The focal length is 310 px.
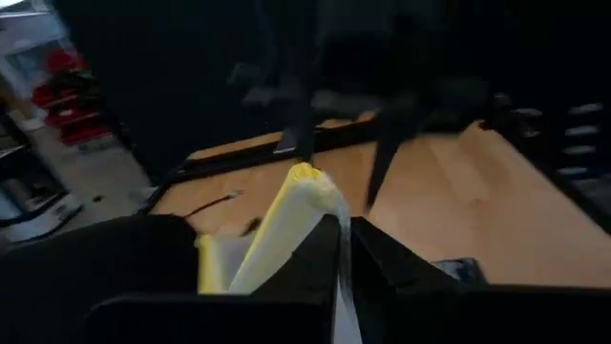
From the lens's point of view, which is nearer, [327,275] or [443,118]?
[327,275]

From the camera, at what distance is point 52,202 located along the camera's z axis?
297.4 cm

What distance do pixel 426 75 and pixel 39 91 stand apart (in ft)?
16.621

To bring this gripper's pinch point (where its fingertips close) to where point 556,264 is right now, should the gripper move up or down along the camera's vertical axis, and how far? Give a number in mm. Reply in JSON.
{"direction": "down", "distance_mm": 74}

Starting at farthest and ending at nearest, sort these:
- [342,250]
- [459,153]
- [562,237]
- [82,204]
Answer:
1. [82,204]
2. [459,153]
3. [562,237]
4. [342,250]

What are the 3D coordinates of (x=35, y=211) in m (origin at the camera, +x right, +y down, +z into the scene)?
(-2.536, 0.344, 2.850)

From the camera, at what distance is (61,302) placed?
0.273 metres

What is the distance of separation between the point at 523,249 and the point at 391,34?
0.970 feet

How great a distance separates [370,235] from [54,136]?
5.023m

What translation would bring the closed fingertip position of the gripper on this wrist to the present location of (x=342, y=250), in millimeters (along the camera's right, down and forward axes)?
(0, 3, -18)

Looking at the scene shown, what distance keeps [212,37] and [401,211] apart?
3.545ft

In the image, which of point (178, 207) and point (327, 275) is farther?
point (178, 207)

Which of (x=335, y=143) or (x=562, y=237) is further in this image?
(x=335, y=143)

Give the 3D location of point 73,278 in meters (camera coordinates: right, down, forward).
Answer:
(-0.215, 0.095, 0.280)

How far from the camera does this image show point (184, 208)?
2.133 feet

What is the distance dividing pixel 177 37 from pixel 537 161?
4.146 feet

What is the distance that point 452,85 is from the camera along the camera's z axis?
21.7 cm

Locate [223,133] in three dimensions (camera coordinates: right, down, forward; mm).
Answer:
(-386, -190, 1420)

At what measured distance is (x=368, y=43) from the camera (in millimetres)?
199

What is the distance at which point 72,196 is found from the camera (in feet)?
10.292

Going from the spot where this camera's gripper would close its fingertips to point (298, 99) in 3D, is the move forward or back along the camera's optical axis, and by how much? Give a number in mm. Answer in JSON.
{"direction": "forward", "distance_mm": 124}

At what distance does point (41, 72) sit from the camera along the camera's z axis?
3719mm

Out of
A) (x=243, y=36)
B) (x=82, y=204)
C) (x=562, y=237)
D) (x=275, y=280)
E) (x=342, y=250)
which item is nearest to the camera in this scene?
(x=275, y=280)

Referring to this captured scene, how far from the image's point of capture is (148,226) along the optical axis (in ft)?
1.049

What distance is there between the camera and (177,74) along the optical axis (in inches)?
51.28

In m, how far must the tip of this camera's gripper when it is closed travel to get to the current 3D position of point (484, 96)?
0.170

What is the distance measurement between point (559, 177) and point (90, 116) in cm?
462.1
